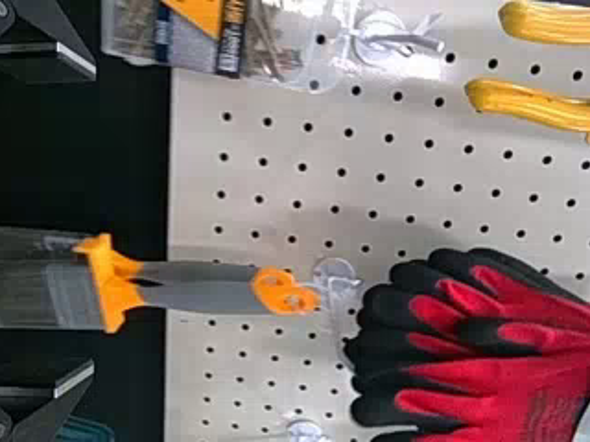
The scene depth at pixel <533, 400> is 9.2 inches.
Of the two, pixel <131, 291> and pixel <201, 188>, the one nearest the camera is pixel <131, 291>.
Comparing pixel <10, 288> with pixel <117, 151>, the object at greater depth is pixel <117, 151>.
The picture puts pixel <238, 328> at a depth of 13.9 inches.
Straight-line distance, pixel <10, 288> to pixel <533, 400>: 13.1 inches.
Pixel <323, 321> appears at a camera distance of 13.7 inches.
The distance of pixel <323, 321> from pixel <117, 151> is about 8.8 inches.
